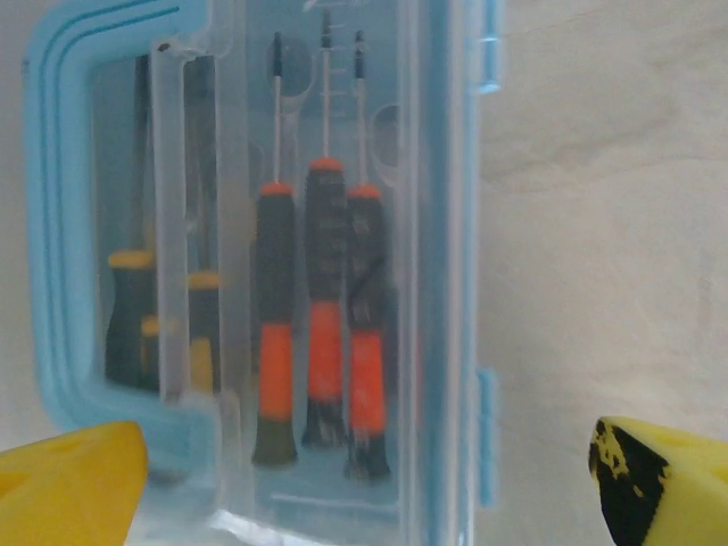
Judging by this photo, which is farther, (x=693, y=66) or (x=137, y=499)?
(x=693, y=66)

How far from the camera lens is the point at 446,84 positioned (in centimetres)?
13.5

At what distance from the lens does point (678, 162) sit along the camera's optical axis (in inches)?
8.08

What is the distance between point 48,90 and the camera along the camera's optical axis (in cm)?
11.9

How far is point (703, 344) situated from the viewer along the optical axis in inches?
8.17

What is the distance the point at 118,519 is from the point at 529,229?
0.199 m

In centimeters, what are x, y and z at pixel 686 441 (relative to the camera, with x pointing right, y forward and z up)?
(5.7, 7.7, -2.9)

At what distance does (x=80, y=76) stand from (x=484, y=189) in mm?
171

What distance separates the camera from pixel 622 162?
209 millimetres

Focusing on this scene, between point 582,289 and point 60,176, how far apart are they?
215 mm

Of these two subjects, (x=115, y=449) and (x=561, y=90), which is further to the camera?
(x=561, y=90)

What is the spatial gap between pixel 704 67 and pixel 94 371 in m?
0.272

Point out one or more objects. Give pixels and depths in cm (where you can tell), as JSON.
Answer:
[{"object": "yellow-handled tools", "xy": [138, 317]}, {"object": "blue handle", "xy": [46, 226], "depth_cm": 12.1}]

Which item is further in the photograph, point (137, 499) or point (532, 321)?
point (532, 321)

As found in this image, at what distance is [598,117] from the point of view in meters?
0.210

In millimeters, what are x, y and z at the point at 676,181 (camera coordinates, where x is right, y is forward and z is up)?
(148, 206, 43)

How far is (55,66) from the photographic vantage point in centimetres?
11.9

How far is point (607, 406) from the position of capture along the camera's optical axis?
21.7 cm
